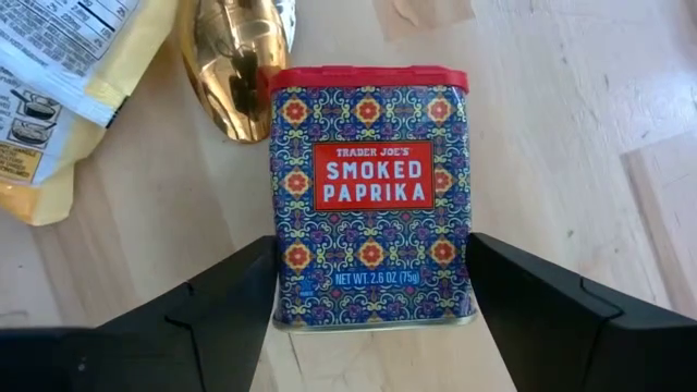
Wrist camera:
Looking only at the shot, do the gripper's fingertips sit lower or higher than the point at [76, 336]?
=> In the shot, the gripper's fingertips appear higher than the point at [76, 336].
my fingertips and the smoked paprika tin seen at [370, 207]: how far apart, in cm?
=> It's 1.8 cm.
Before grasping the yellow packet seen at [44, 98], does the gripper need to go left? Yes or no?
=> yes
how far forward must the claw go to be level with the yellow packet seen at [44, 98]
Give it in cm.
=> Roughly 1.8 cm.
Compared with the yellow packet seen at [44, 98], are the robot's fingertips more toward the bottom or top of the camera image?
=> The robot's fingertips are closer to the bottom edge than the yellow packet seen at [44, 98].
